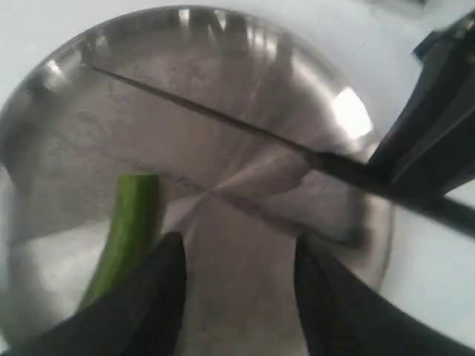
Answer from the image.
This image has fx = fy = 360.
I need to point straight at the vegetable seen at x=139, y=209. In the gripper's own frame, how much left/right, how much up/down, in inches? Left by 2.3 in, then down by 1.2 in
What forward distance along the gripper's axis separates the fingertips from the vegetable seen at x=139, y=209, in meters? 0.091 m
